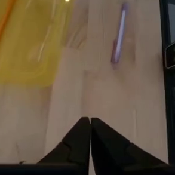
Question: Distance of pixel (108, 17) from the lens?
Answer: approximately 363 mm

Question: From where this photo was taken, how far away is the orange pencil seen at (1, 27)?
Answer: approximately 291 mm

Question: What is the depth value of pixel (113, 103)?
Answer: approximately 311 mm

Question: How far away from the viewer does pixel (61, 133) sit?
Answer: approximately 272 mm

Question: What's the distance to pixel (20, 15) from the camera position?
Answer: approximately 310 mm

